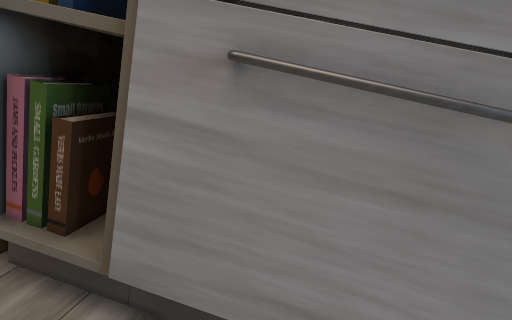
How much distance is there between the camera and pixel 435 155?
1.094 ft

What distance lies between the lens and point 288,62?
31.0 centimetres

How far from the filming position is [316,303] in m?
0.400

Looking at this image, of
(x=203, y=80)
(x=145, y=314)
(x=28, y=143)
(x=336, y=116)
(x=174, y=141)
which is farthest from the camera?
(x=145, y=314)

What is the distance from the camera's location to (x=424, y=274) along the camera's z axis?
364 millimetres

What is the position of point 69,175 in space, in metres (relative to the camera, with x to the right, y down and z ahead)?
(-0.285, 0.024, 0.486)

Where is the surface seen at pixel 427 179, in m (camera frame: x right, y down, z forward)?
(0.183, 0.021, 0.340)

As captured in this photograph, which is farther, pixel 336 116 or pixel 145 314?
pixel 145 314

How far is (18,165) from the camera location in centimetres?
50.1

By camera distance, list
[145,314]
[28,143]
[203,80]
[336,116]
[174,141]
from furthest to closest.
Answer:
[145,314] > [28,143] > [174,141] > [203,80] > [336,116]

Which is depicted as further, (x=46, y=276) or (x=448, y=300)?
(x=46, y=276)

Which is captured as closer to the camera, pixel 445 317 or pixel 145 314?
pixel 445 317

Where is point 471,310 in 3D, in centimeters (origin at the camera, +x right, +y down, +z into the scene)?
(24.4, 17.1, 36.1)

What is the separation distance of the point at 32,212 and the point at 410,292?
565mm

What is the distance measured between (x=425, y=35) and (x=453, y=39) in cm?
2.6

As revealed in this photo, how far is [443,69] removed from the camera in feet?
1.032

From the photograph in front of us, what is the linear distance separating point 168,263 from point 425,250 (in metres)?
0.321

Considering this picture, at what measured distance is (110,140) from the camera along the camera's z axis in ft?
1.846

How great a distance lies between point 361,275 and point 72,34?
2.034ft

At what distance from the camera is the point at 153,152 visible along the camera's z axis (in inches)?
15.81

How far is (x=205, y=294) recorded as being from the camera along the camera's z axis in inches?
17.03

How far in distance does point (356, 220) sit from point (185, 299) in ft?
0.845

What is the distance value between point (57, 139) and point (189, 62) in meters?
0.258
